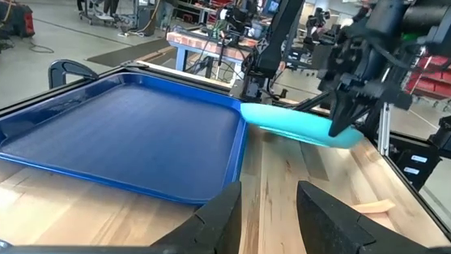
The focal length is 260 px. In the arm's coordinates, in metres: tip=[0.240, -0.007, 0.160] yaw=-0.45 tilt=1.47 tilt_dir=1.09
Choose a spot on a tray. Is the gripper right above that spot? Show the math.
Tray: pixel (117, 139)
Where the gripper would land: below the picture
Error right in the picture ~ -0.200 m
Error up in the picture ~ 0.315 m
Picture right, in the arm's axes = (cos(yaw), sin(yaw)) = (cos(-0.45), sin(-0.45)) = (0.900, -0.435)
Picture up, in the arm's axes = (-sin(yaw), cos(yaw)) = (0.435, 0.900)
Move = error right * picture right + error up * picture up = -0.200 * (0.900, -0.435) + 0.315 * (0.435, 0.900) = (-0.043, 0.371) m
Goal = tip + move = (0.240, -0.007) + (-0.043, 0.371) = (0.197, 0.364) m
Distance to move = sqrt((-0.043)**2 + 0.371**2) = 0.373 m
Lined up (within 0.02 m)? 0.373 >= 0.02, so no
